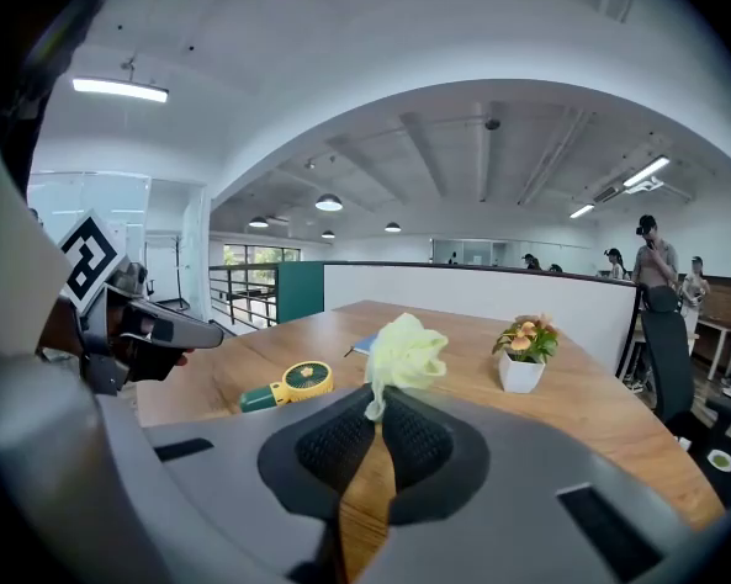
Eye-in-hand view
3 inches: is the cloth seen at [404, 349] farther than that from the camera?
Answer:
Yes
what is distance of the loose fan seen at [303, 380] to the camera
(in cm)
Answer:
~26.4 centimeters
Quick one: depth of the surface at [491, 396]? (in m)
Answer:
~0.265 meters
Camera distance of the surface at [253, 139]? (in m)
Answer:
~1.925 meters
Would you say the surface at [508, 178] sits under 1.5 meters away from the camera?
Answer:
No
